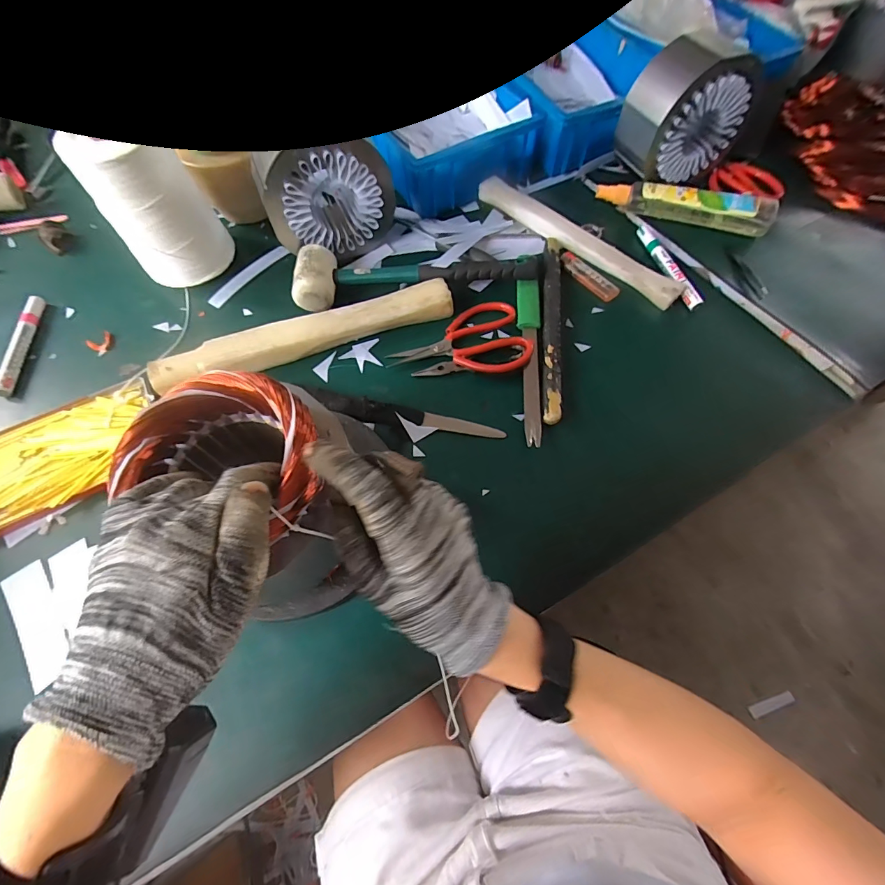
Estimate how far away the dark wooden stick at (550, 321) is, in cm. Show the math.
Edge pixels: (550, 240), (553, 424)
True span across the line of sight ~ 21.1 cm
Apparent span = sqrt((553 - 550)**2 + (424 - 240)**2) = 184 px
Focal length ~ 410 px
Distance = focal length * true span / apparent span = 410 * 21.1 / 184 = 47.0 cm
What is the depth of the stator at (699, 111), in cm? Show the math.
Edge pixels: (739, 54), (644, 180)
True span across the line of sight ~ 20.1 cm
Apparent span = sqrt((739 - 644)**2 + (180 - 54)**2) = 158 px
Distance = focal length * true span / apparent span = 410 * 20.1 / 158 = 52.2 cm
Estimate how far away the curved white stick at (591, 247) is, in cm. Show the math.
Edge pixels: (480, 186), (676, 300)
True span across the line of sight ~ 29.0 cm
Apparent span = sqrt((676 - 480)**2 + (300 - 186)**2) = 227 px
Distance = focal length * true span / apparent span = 410 * 29.0 / 227 = 52.4 cm
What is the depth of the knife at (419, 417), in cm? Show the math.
Edge pixels: (307, 390), (507, 436)
True span across the line of sight ~ 21.4 cm
Apparent span = sqrt((507 - 307)**2 + (436 - 390)**2) = 205 px
Distance = focal length * true span / apparent span = 410 * 21.4 / 205 = 42.8 cm
